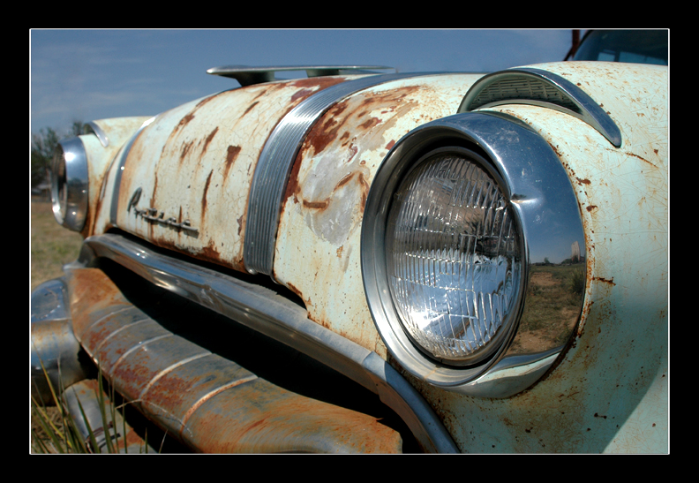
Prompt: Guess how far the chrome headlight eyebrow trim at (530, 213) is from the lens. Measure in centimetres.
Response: 63.7 cm

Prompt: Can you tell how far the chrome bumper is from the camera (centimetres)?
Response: 104.4 cm

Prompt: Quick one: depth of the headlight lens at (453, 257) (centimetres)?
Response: 71.5 cm

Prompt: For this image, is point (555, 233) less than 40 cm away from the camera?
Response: No

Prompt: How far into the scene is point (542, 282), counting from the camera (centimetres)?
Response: 63.5 cm

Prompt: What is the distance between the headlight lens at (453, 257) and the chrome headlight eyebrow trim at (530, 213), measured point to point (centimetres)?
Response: 10.2 cm

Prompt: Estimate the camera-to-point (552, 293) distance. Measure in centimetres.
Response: 63.6 cm

